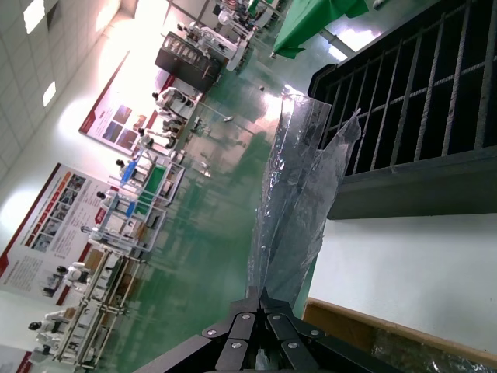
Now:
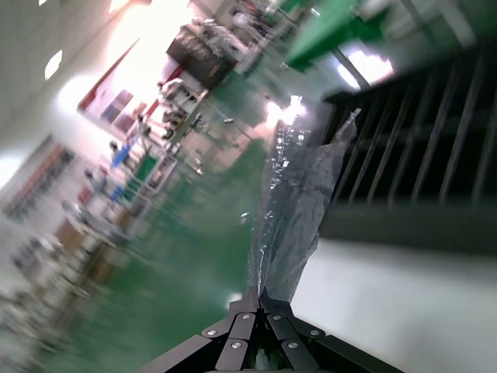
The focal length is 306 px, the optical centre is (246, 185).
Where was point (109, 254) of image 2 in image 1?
[134, 269]
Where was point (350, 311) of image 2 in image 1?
[372, 286]
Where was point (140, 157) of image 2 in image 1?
[148, 169]
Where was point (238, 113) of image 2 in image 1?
[236, 110]
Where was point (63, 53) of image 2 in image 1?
[57, 80]
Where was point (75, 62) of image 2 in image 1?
[70, 87]
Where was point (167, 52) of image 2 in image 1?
[156, 63]
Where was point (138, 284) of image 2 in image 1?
[166, 294]
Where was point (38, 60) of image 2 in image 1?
[35, 91]
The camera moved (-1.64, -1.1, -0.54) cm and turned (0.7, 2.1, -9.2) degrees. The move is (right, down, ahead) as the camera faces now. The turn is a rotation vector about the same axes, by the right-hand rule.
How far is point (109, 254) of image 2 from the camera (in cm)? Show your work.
Same point in image 1: (134, 269)
Lens distortion: small
Without the rotation = (134, 269) rotated by (-0.7, -2.1, 9.2) degrees = (108, 254)
Parallax in x = 108 - 109 = -1 px, too small to triangulate
Depth ≈ 594.8 cm
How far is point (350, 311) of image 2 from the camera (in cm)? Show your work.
Same point in image 1: (372, 286)
Lens distortion: small
Without the rotation = (372, 286) rotated by (-0.7, -2.1, 9.2) degrees = (342, 307)
Parallax in x = 342 - 350 = -8 px, too small to triangulate
Depth ≈ 54.7 cm
